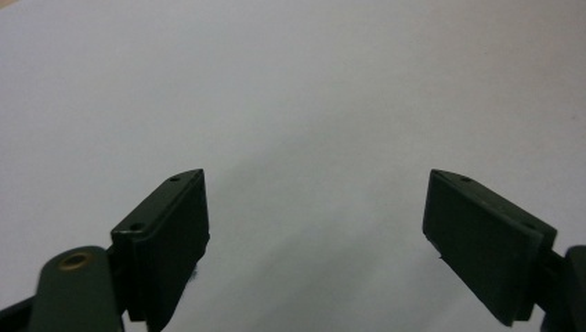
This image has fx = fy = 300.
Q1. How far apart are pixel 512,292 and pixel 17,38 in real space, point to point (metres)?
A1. about 0.381 metres

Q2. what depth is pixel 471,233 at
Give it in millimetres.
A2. about 75 millimetres

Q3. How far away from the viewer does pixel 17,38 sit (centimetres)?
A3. about 26.5 centimetres

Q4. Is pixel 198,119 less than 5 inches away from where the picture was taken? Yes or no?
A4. no

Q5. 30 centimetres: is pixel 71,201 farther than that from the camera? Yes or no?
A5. no

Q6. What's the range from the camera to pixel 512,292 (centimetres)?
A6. about 6.4 centimetres

